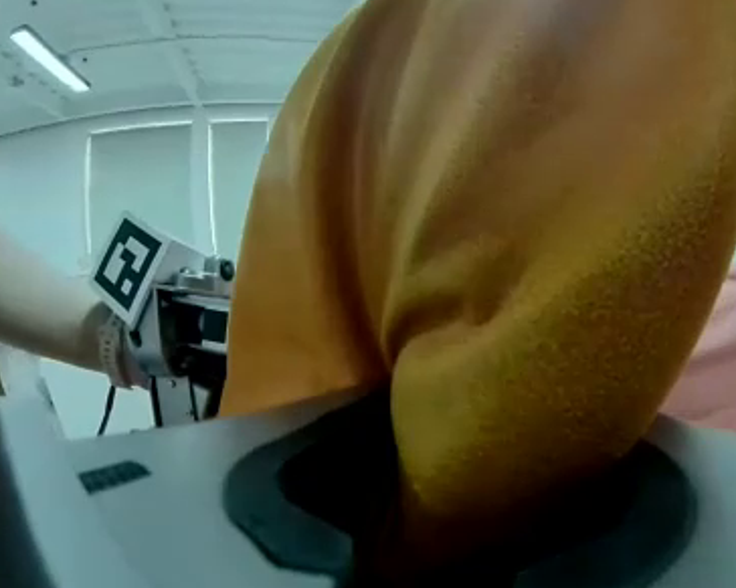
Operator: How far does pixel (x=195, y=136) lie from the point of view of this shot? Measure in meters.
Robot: about 3.695 meters
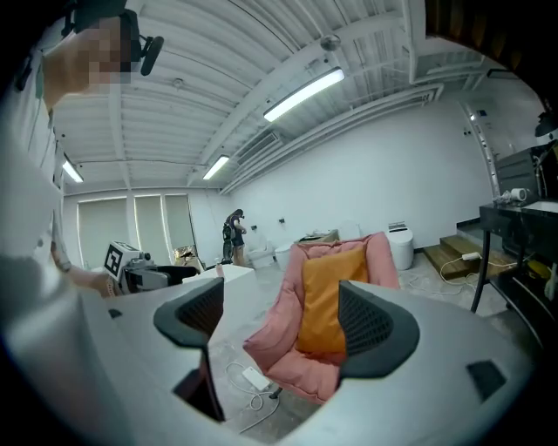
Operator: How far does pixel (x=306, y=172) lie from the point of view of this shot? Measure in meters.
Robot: about 2.802 meters
